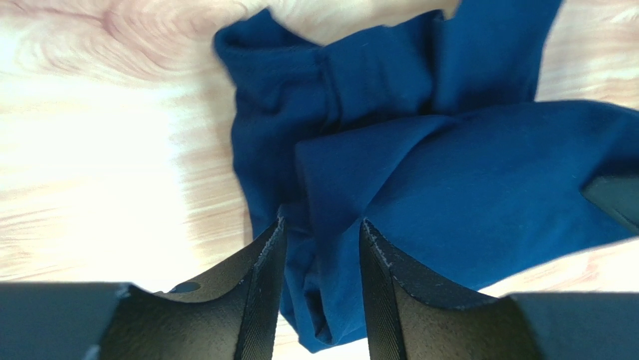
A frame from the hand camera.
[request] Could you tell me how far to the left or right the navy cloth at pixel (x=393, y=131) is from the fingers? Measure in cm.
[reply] right 3.2
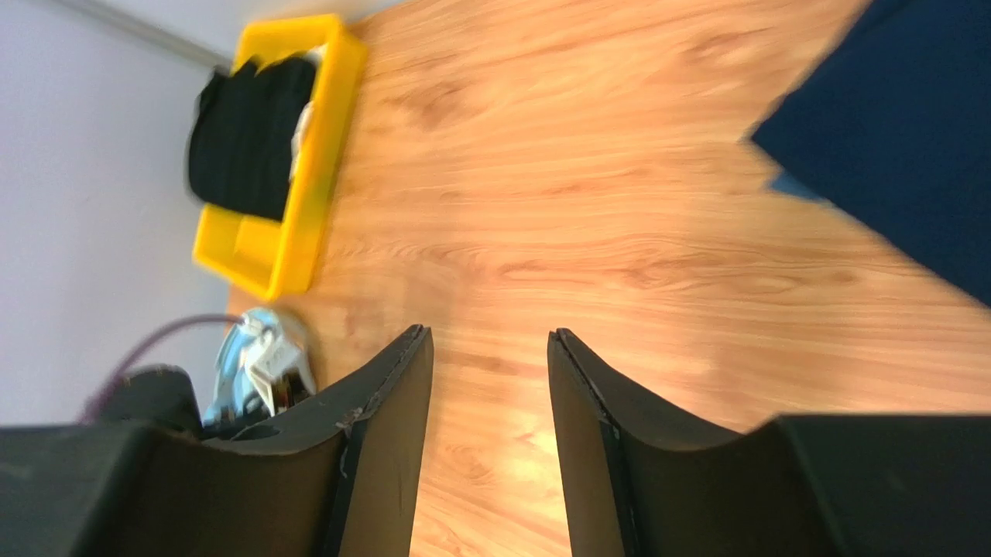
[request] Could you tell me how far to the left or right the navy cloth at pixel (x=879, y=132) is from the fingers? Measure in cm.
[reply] right 23.2
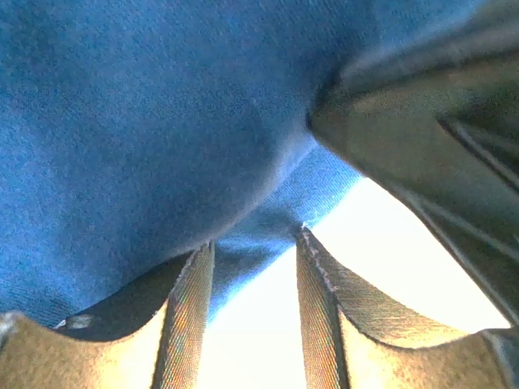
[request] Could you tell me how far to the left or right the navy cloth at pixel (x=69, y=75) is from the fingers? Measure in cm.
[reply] left 3.4
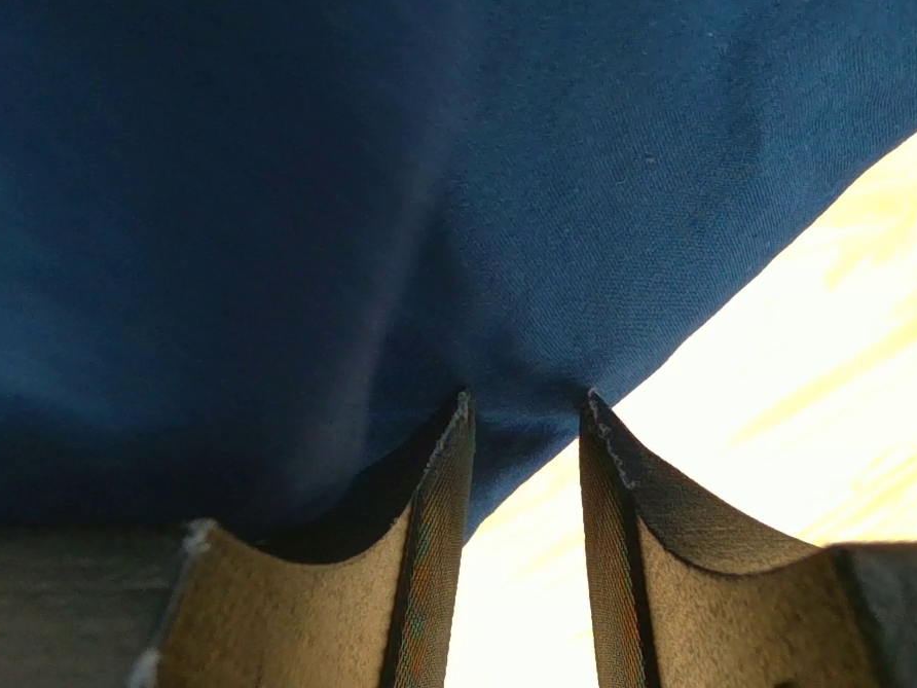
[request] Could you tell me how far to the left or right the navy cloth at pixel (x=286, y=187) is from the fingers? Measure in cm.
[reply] left 4.1
